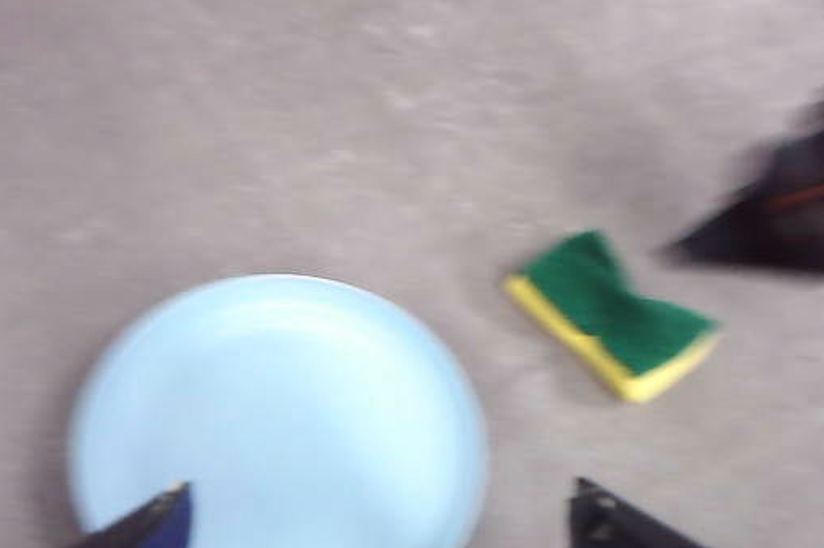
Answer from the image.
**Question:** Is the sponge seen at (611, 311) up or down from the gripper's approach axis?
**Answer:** Move the gripper down.

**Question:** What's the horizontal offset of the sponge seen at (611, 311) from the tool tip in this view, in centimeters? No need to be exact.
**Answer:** For the sponge seen at (611, 311): 14cm right.

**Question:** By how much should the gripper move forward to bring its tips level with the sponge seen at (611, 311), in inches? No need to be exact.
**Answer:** Roughly 12in ahead of the tips.

